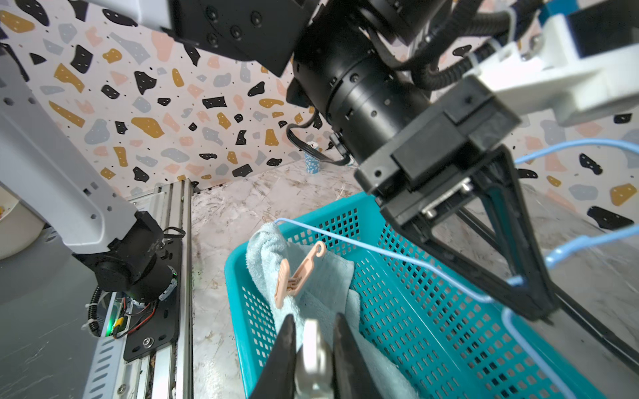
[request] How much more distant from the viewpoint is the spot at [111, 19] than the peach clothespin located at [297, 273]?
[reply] roughly 7.5 inches
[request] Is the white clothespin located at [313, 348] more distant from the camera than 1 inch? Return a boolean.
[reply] true
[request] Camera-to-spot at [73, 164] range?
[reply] roughly 9.0 inches
